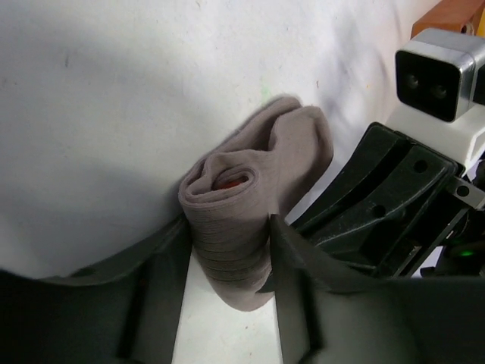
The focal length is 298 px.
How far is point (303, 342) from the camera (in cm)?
6.8
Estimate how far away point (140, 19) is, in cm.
10.5
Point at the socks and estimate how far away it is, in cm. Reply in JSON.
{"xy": [236, 228], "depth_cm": 13.6}
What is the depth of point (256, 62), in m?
0.16
